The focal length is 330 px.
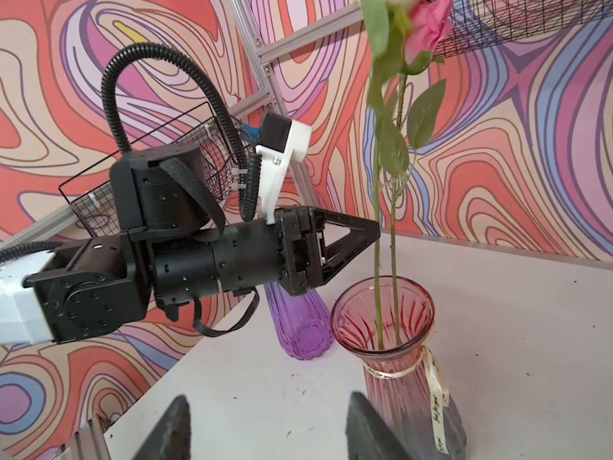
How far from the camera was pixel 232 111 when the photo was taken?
0.77 metres

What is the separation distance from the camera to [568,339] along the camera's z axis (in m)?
0.49

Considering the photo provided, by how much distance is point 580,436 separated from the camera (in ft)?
1.32

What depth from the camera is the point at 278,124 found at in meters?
0.29

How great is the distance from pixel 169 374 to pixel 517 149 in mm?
769

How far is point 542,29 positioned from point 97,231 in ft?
2.57

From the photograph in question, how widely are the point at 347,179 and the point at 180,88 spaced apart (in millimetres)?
463

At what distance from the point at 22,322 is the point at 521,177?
2.327 feet

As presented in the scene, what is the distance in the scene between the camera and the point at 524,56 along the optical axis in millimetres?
523

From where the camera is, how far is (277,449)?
19.03 inches

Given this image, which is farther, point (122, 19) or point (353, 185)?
point (353, 185)

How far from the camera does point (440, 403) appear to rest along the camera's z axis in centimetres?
33.0

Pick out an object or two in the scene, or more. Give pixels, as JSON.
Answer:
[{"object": "pink glass vase", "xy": [412, 389]}, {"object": "pink rose", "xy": [429, 25]}]

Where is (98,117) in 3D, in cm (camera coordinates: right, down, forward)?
(-41.4, -20.9, 59.5)

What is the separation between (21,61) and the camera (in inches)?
19.74

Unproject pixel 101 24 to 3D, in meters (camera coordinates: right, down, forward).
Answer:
(-0.398, -0.374, 0.579)

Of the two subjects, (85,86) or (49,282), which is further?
(85,86)

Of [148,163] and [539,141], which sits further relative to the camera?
[539,141]
